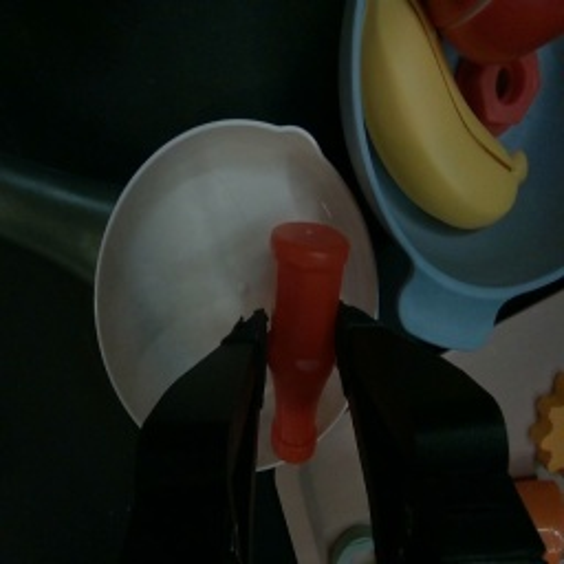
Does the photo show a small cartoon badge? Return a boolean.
False

